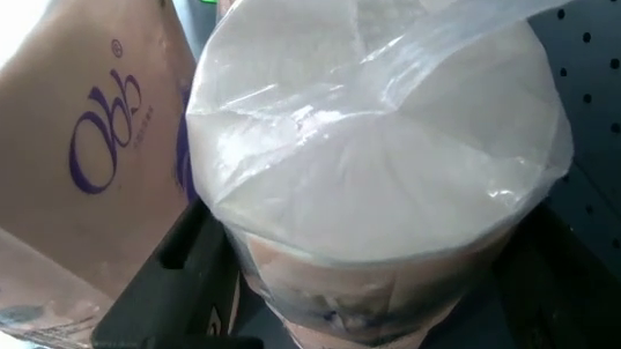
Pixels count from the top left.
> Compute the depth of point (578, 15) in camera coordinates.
22.6 centimeters
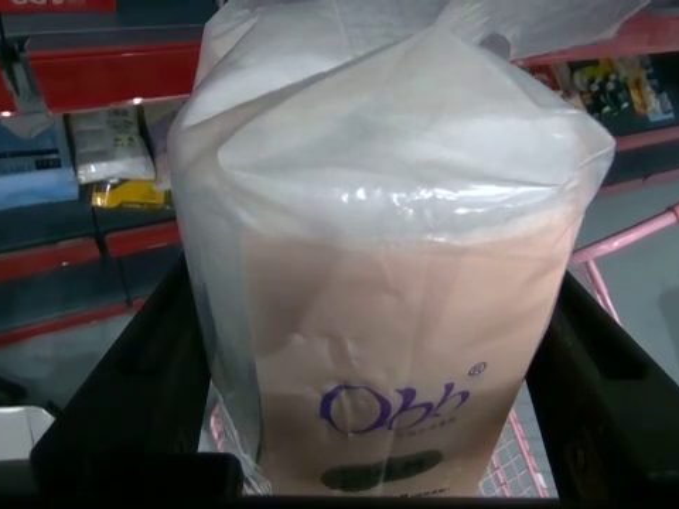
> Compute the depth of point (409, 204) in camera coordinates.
6.8 centimeters
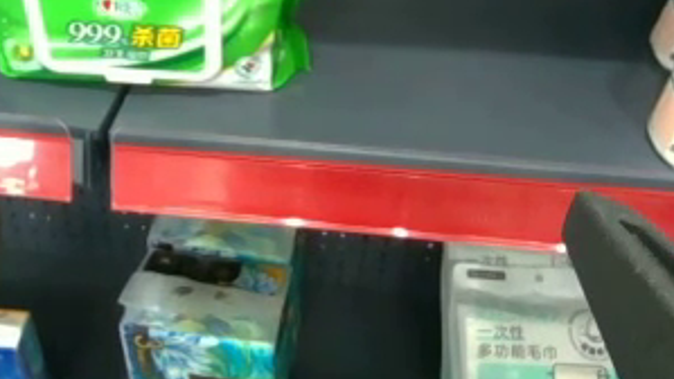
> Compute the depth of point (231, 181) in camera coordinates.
42.9 centimeters
